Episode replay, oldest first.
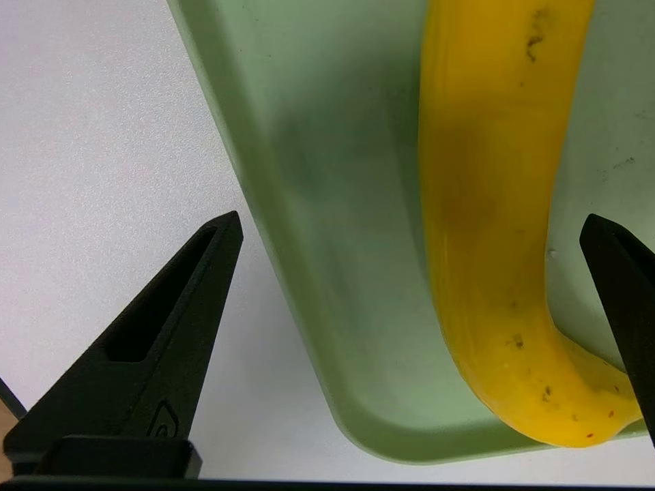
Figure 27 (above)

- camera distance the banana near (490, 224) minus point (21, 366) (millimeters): -88
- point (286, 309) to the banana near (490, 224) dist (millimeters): 86
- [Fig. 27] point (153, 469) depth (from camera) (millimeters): 57
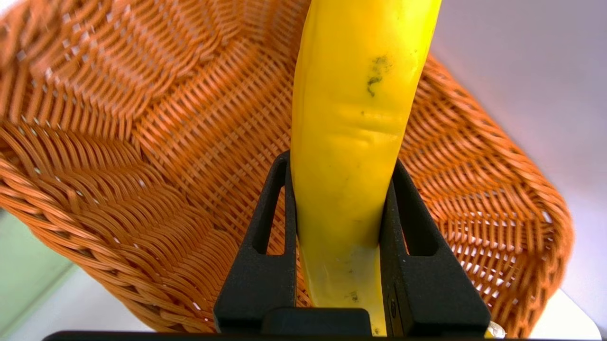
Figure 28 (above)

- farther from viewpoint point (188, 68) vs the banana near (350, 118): point (188, 68)
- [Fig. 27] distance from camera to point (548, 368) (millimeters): 122
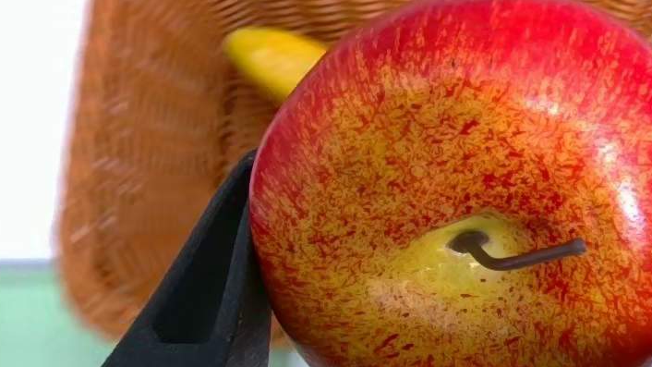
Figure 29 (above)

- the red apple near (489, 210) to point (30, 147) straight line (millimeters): 334
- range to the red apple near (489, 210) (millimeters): 77
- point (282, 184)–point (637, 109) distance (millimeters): 50
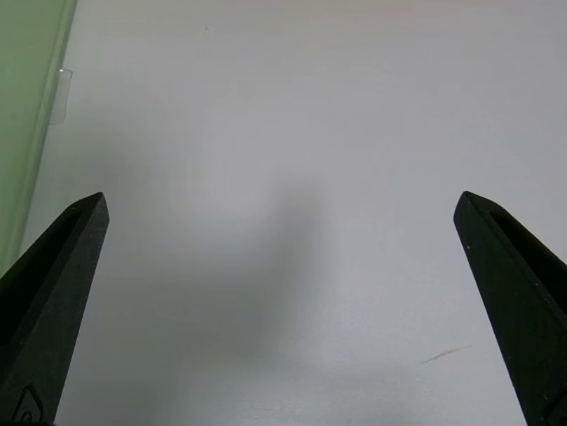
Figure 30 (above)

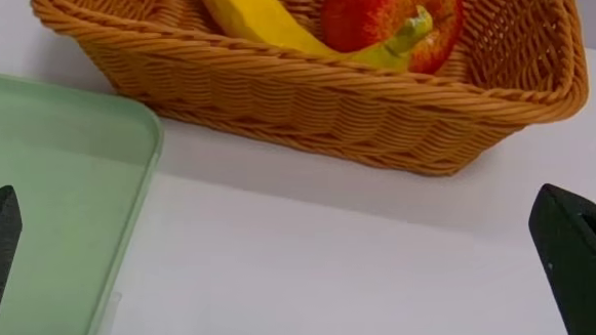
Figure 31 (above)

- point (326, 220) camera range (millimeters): 387
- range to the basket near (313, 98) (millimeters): 368
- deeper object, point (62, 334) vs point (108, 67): point (108, 67)
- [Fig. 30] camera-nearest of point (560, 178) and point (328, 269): point (328, 269)
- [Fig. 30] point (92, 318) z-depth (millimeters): 190
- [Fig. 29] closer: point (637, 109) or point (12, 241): point (637, 109)
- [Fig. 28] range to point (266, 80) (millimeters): 230
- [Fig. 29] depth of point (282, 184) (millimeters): 88
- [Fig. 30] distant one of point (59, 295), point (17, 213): point (17, 213)
